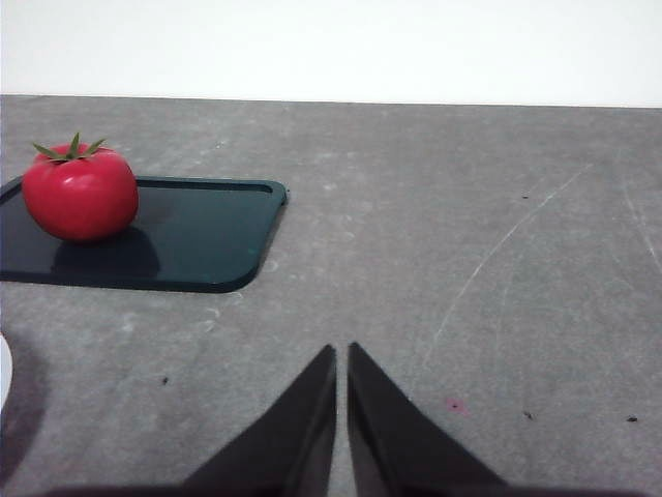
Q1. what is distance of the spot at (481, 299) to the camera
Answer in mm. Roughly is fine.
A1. 319

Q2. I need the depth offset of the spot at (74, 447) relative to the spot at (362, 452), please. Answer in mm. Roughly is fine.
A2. 132

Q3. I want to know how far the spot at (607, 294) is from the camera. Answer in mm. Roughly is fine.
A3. 323

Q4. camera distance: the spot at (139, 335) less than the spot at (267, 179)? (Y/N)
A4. Y

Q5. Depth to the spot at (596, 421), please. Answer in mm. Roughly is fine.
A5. 239

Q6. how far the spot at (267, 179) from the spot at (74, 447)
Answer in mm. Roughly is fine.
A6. 304

